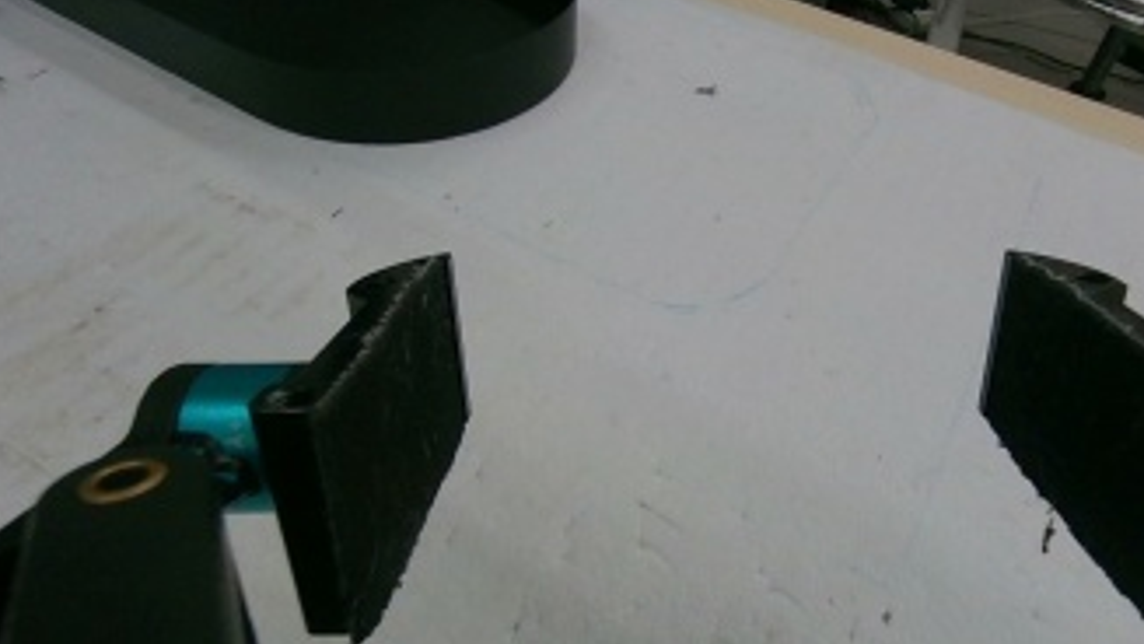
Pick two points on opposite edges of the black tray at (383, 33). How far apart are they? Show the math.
Physical span ≈ 19.6 cm
Edges: (99, 33), (572, 33)
Span in the image = 572 − 99 = 473 px
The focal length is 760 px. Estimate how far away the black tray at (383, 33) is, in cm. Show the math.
Depth = focal length × physical span / span in the image = 760 × 19.6 / 473 = 31.5 cm
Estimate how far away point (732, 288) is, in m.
0.248
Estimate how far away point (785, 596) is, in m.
0.179
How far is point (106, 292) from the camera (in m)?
0.224
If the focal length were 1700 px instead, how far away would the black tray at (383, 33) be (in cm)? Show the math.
Depth = focal length × physical span / span in the image = 1700 × 19.6 / 473 = 70.4 cm
